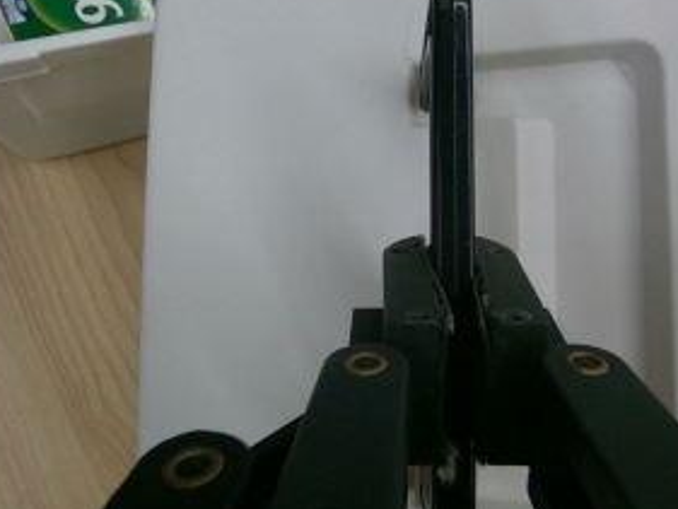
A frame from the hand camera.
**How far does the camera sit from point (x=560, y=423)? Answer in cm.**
6.4 centimetres

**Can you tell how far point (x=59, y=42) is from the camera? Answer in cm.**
21.0 centimetres

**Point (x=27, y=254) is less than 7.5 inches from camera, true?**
No

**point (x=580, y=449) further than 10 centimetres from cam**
No

